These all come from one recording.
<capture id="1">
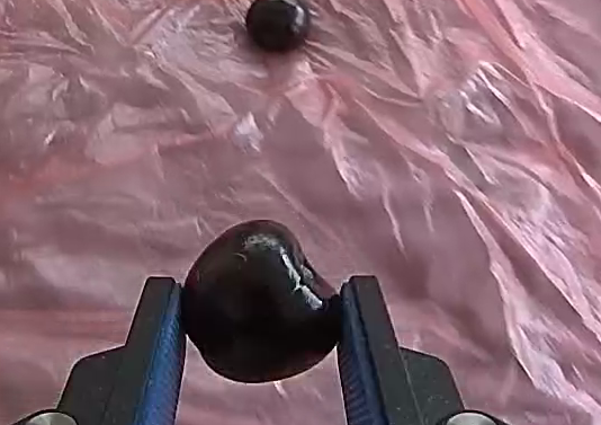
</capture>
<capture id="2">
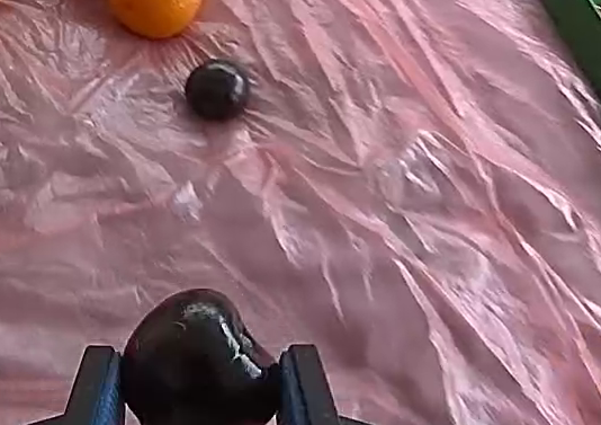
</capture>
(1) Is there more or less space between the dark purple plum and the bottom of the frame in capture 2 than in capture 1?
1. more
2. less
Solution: 2. less
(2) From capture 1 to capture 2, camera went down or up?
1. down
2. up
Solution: 2. up
